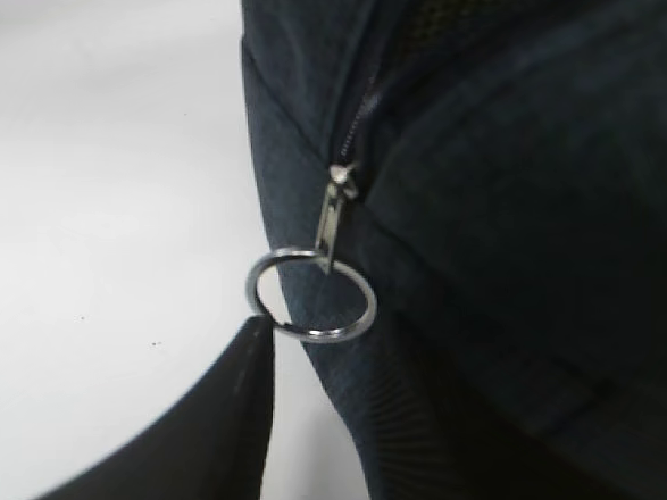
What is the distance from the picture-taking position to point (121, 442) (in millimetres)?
177

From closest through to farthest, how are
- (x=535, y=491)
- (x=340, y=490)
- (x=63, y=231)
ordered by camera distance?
1. (x=535, y=491)
2. (x=340, y=490)
3. (x=63, y=231)

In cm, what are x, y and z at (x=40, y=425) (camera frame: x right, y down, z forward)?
(-9.4, 5.6, 18.1)

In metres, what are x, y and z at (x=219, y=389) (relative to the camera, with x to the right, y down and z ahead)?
(-0.018, 0.021, 0.087)

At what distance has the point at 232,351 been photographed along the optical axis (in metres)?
0.099

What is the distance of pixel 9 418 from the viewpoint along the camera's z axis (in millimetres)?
182

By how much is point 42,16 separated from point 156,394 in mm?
295

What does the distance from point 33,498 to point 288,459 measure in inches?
2.91

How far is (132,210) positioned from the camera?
0.249 meters

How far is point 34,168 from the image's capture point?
0.871 ft

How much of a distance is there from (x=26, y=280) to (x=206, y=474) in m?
0.189

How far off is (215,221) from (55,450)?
10.8cm

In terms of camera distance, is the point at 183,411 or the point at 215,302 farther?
the point at 215,302

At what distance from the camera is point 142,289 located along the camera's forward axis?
21.9 centimetres

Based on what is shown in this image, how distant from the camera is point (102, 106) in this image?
0.987ft

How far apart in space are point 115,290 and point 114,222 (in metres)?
0.039

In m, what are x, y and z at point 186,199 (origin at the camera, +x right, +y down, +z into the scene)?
(-0.067, -0.023, 0.255)

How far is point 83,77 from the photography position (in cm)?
31.9

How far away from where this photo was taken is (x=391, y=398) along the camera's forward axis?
0.340 ft

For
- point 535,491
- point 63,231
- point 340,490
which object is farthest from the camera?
point 63,231

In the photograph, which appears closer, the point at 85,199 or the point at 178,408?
the point at 178,408

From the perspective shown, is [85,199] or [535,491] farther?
[85,199]

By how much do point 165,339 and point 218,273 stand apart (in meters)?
0.035
